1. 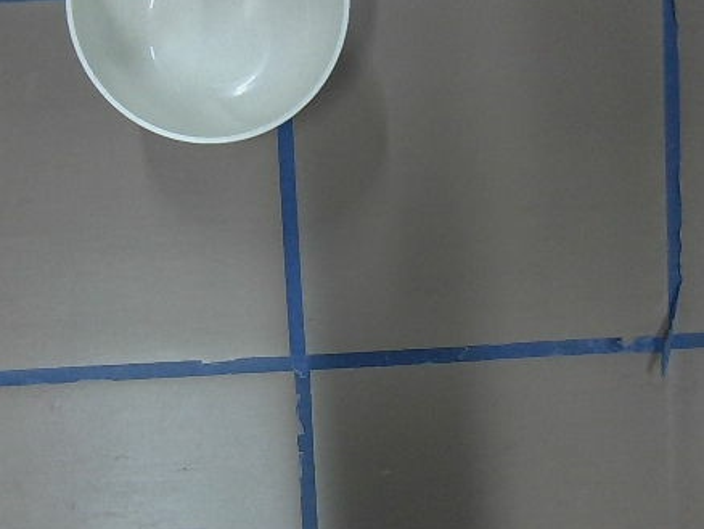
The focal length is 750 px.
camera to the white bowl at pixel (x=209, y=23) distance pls Along the camera's viewing axis, the white bowl at pixel (x=209, y=23) is 457 millimeters out.
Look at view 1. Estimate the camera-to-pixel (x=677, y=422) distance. In camera coordinates, pixel (x=677, y=422) has a depth of 486 millimeters.
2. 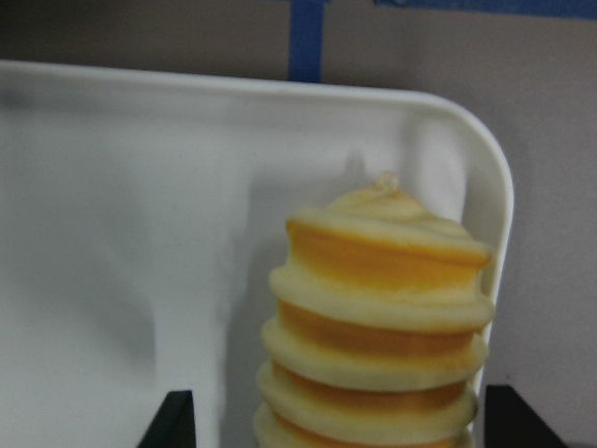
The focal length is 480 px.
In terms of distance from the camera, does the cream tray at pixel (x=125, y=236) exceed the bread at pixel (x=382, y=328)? yes
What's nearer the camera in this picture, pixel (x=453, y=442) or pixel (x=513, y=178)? Looking at pixel (x=453, y=442) and pixel (x=513, y=178), what sits nearer the lens is pixel (x=453, y=442).
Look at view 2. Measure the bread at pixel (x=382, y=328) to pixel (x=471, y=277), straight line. In the real scene, the bread at pixel (x=382, y=328) and pixel (x=471, y=277) are separated by 28 millimeters, point to point.
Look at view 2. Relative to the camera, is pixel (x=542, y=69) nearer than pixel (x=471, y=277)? no
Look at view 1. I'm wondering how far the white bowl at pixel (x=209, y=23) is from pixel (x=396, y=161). The direct distance between pixel (x=396, y=161) and the white bowl at pixel (x=209, y=23) works out to 141 millimeters.
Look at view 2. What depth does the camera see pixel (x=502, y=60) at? Seen from the camera, pixel (x=502, y=60) lies at a depth of 144 millimeters.
